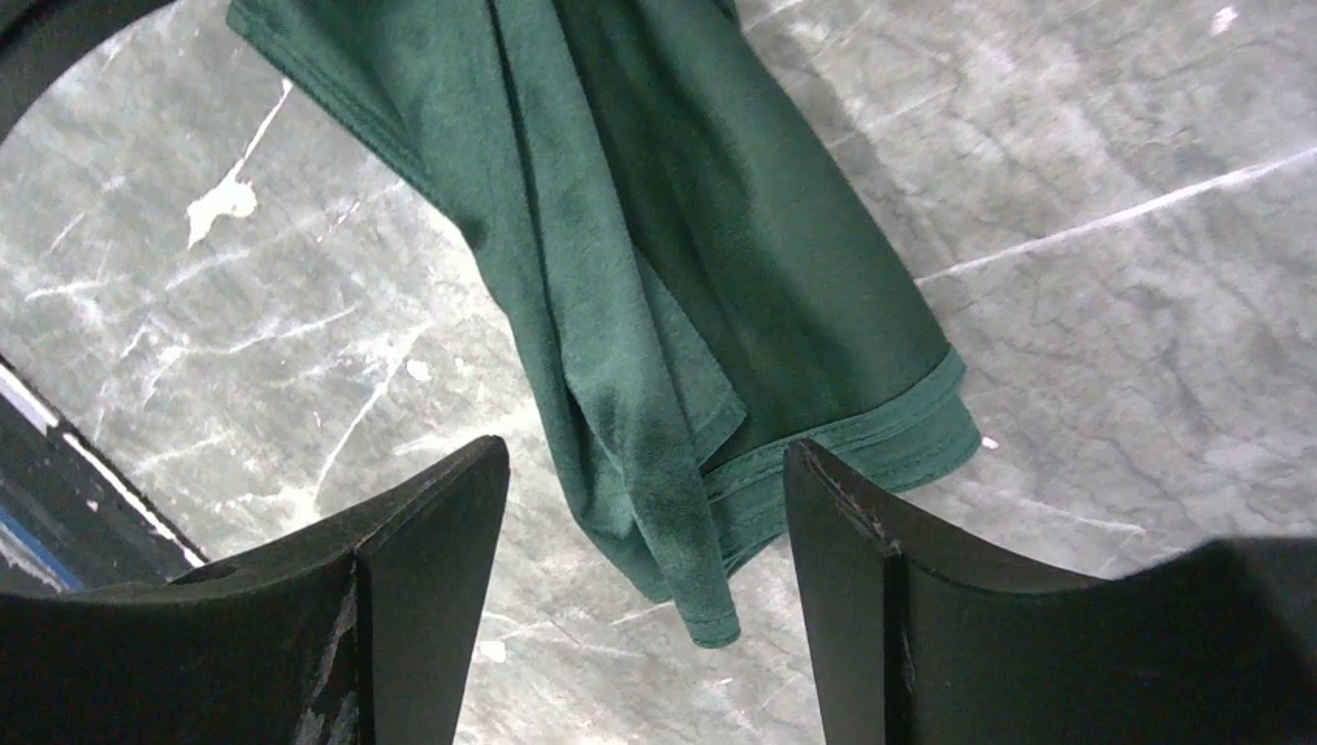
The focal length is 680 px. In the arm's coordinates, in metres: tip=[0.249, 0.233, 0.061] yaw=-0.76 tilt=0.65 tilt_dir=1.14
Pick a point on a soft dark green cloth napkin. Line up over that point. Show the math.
Soft dark green cloth napkin: pixel (587, 123)
Where the gripper would land: (671, 418)
Offset right in the image ≈ -0.026 m
Offset up in the image ≈ 0.074 m
Image right, in the arm's axes = (cos(yaw), sin(yaw)) = (cos(-0.76), sin(-0.76)) = (0.725, -0.689)
Image up, in the arm's axes = (-sin(yaw), cos(yaw)) = (0.689, 0.725)
Move = offset right × image right + offset up × image up = -0.026 × (0.725, -0.689) + 0.074 × (0.689, 0.725) = (0.032, 0.072) m
Goal = tip + move = (0.249, 0.233) + (0.032, 0.072) = (0.281, 0.305) m
Distance to move = √(0.032² + 0.072²) = 0.079 m
Lined up before moving (within 0.02 m)? 0.079 ≥ 0.02, so no
